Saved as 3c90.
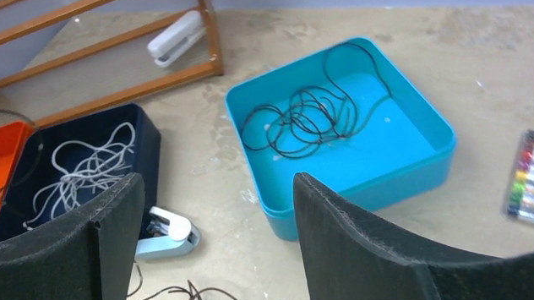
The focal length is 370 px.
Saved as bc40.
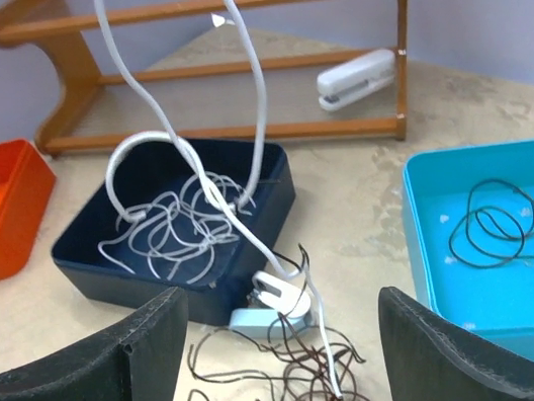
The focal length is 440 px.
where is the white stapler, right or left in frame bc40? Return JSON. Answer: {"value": "right"}
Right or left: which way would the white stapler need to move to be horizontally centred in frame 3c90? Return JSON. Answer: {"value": "right"}
